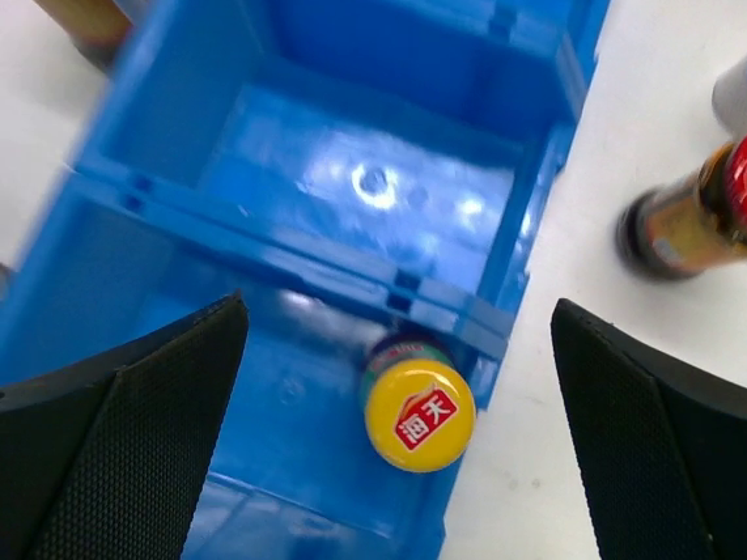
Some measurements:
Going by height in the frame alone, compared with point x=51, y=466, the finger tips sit higher.
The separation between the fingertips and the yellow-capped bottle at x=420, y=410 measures 0.031 metres.
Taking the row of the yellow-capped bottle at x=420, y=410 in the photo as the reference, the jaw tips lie above it.
